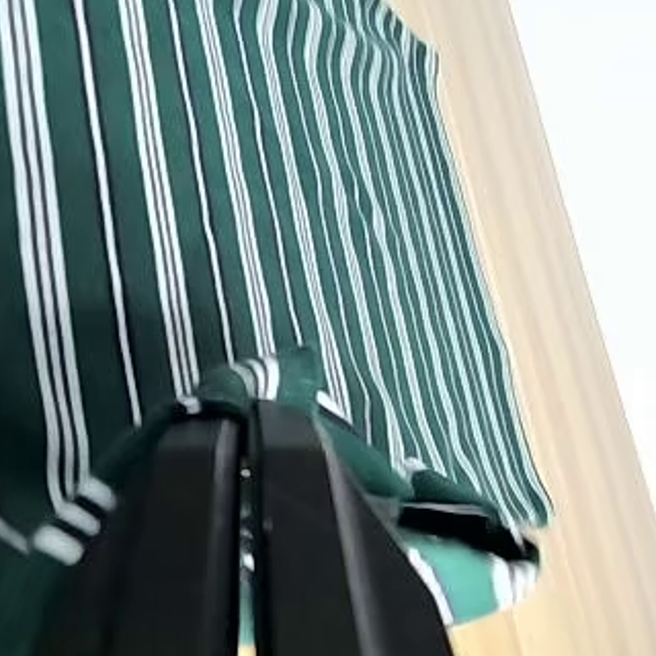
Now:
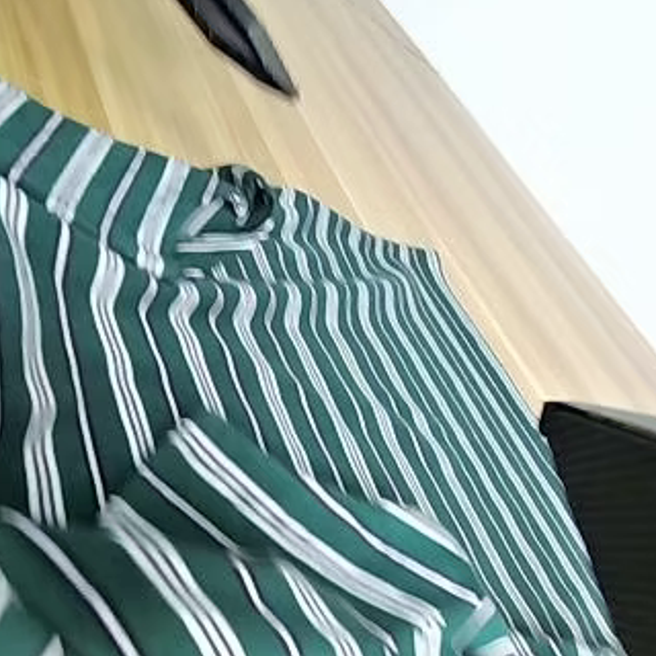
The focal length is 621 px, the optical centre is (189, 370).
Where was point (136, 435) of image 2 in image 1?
[16, 56]
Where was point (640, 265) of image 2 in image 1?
[604, 172]
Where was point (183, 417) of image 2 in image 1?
[96, 70]
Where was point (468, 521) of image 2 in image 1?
[392, 348]
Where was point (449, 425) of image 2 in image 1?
[400, 245]
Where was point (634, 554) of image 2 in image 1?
on the gripper
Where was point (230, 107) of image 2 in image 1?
out of view
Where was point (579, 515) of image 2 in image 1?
on the gripper
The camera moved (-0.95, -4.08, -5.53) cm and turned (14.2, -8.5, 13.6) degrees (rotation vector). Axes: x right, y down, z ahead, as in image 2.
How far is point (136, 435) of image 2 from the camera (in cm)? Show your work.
In image 1: (16, 56)
Lens distortion: small
Without the rotation = (16, 56) rotated by (-14.2, 8.5, -13.6) degrees = (77, 269)
Disparity in y = 269 - 435 = -166 px
Pixels from centre = 269 - 370 = -101 px
Depth = (focal length * move down - pixels from centre * move ahead) / disparity = (621 * (-4.08) - (-101) * (-5.53)) / (-166) = (-2533.68 - 558.53) / (-166) = -3092.21 / (-166) = 18.6 cm
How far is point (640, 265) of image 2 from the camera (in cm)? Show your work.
In image 1: (604, 172)
Lens distortion: small
Without the rotation = (604, 172) rotated by (-14.2, 8.5, -13.6) degrees = (671, 214)
Disparity in y = 214 - 265 = -51 px
Pixels from centre = 214 - 370 = -156 px
Depth = (focal length * move down - pixels from centre * move ahead) / disparity = (621 * (-4.08) - (-156) * (-5.53)) / (-51) = (-2533.68 - 862.68) / (-51) = -3396.36 / (-51) = 66.6 cm
